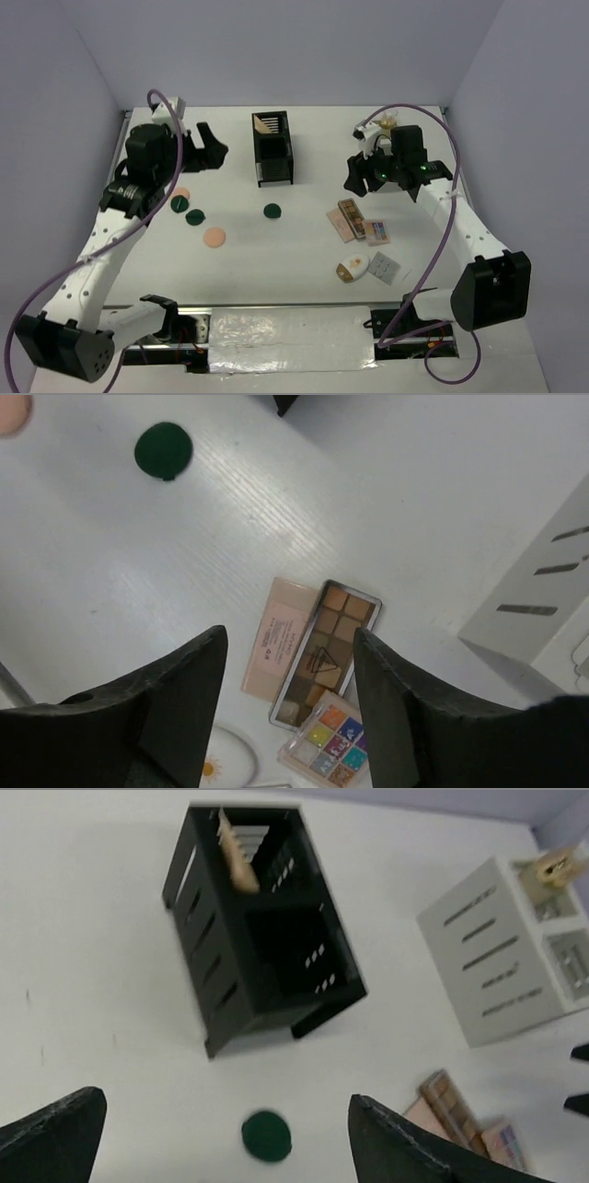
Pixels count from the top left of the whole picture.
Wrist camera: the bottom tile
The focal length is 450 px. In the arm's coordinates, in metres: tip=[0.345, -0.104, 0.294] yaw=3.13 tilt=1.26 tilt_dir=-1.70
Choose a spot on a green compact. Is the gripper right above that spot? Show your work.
Green compact: pixel (266, 1136)
Going straight down, the gripper lands at: (127, 1174)
Gap right in the picture ≈ 0.129 m
Gap up in the picture ≈ 0.040 m
Picture right, in the arm's axes = (cos(yaw), sin(yaw)) = (cos(3.13), sin(3.13)) = (-1.000, 0.012)
Picture up, in the arm's axes = (-sin(yaw), cos(yaw)) = (-0.012, -1.000)
Move = gap right × picture right + gap up × picture up = 0.129 × (-1.000, 0.012) + 0.040 × (-0.012, -1.000) = (-0.129, -0.038) m
Target = tip + move = (0.345, -0.104) + (-0.129, -0.038) = (0.216, -0.142) m
Length of the move = √((-0.129)² + (-0.038)²) = 0.134 m
Lined up (within 0.02 m)? 0.134 ≥ 0.02, so no
